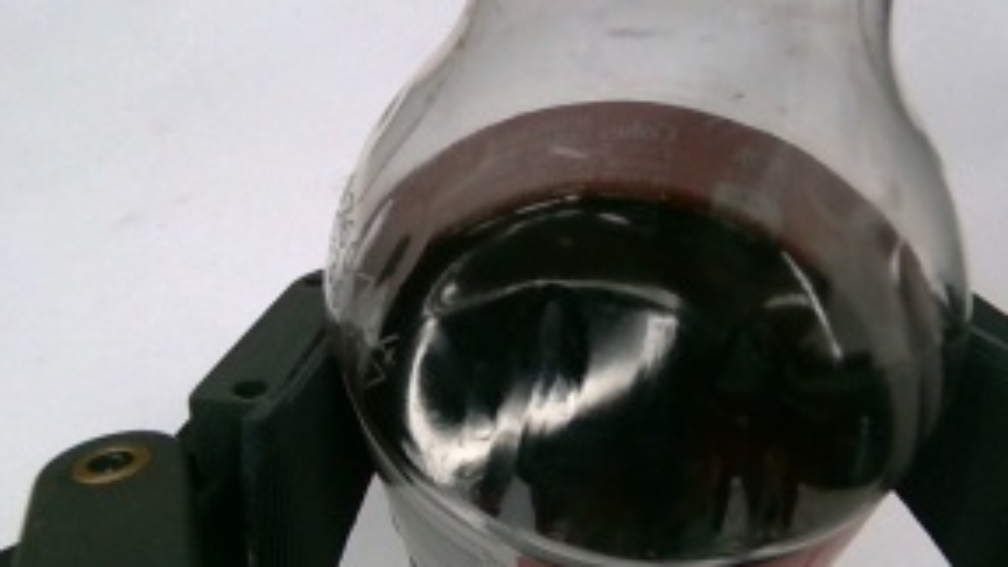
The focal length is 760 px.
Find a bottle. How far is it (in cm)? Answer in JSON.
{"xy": [645, 295], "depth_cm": 6.9}
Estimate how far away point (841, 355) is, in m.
0.07
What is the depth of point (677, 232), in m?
0.07
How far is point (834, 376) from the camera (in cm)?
7.1
